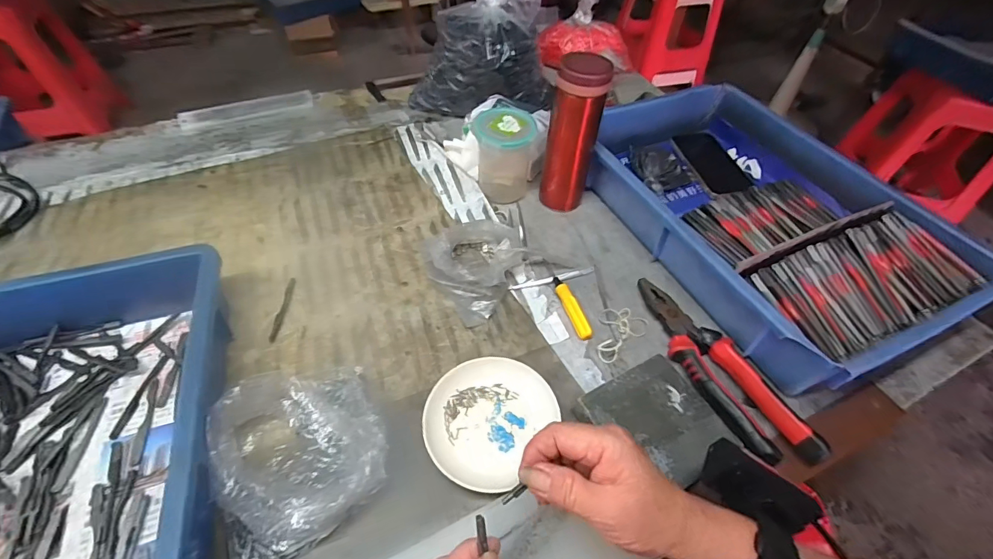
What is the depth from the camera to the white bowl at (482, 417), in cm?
40.0
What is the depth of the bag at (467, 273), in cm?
50.7
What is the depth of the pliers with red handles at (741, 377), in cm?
44.4
